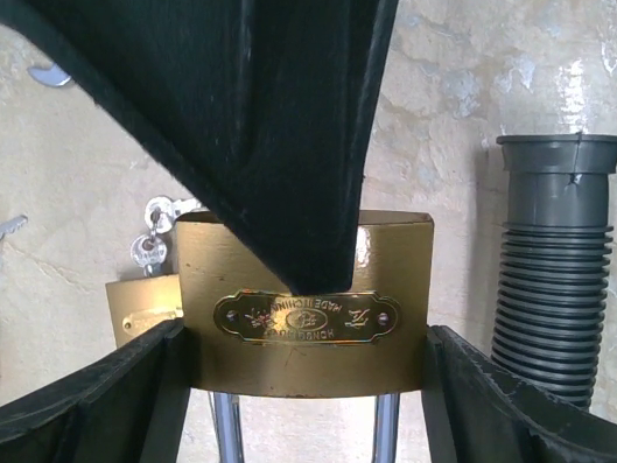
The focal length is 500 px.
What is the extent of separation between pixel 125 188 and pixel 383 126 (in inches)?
5.73

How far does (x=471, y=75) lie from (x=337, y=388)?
18.3cm

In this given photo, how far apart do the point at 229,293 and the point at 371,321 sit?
3.8cm

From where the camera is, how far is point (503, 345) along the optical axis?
0.226m

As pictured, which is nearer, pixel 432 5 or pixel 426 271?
pixel 426 271

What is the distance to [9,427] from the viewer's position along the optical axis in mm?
72

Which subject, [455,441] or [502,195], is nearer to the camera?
[455,441]

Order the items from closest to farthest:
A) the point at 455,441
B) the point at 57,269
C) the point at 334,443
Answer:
the point at 455,441, the point at 334,443, the point at 57,269

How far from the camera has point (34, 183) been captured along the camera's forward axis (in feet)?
0.968

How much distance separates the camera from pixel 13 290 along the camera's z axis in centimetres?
30.1

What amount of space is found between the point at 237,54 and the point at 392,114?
0.184 m

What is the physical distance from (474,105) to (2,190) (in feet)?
0.876

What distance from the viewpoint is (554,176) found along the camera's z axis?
0.204 meters

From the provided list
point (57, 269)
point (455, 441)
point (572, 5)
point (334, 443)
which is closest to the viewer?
point (455, 441)

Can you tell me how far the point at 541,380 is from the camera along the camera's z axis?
0.699 feet

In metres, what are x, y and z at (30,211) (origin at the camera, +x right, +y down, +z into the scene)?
(-0.159, -0.011, 0.296)

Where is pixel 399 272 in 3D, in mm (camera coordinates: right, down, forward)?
(23, 11, 128)

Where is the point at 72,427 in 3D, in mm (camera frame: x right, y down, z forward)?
(-36, 30, 77)

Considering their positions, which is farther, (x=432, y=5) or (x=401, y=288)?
(x=432, y=5)

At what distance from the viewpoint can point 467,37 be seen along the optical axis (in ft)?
0.824

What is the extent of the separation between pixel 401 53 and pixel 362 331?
0.574ft

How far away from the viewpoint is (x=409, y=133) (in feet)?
0.847

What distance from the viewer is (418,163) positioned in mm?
258
